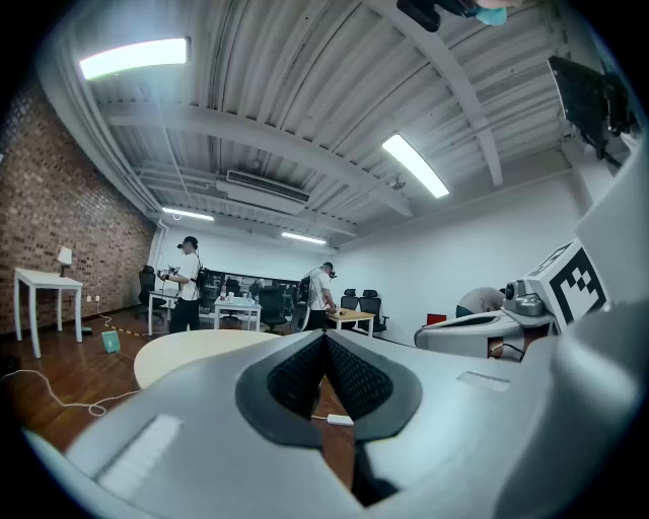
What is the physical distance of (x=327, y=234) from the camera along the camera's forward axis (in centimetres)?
510.8

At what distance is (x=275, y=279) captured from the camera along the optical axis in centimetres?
480.1

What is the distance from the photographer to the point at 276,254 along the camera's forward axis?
4869 millimetres

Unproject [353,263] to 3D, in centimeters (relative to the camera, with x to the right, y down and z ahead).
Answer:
(83.0, 18.6, 439.7)

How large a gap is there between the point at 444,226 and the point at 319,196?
2.491 m

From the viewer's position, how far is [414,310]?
8.681 ft

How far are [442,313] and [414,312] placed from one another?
555 mm

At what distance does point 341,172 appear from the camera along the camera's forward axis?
1.901 meters

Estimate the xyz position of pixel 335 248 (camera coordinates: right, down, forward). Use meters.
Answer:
(0.357, -0.276, 5.310)

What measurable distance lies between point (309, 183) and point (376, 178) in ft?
3.856

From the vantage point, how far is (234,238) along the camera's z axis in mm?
4220

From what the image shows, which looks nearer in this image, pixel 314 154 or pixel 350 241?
pixel 314 154

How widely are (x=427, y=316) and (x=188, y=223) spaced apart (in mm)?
5756

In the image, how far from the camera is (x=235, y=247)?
4.218 m

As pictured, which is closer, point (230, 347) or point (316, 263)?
point (230, 347)

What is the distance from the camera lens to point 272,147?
4.944 feet

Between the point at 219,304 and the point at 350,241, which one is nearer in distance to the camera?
the point at 219,304

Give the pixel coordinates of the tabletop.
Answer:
(193, 350)
